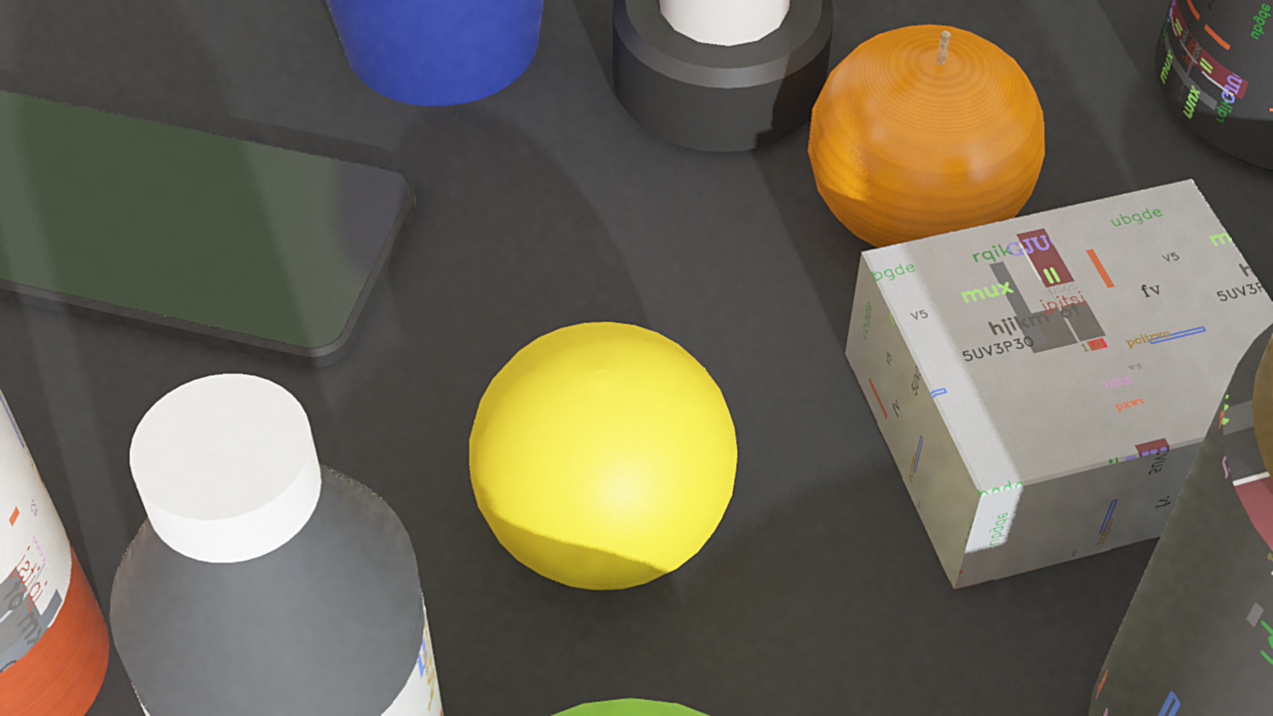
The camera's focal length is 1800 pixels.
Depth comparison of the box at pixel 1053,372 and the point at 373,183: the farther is the point at 373,183.
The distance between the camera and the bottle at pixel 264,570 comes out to 12 in.
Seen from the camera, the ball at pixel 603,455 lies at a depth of 16 in.
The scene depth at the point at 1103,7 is 24 in.
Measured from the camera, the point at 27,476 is 15 in away.
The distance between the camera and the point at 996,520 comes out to 17 in.
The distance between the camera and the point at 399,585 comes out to 13 in.
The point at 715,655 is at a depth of 18 in.
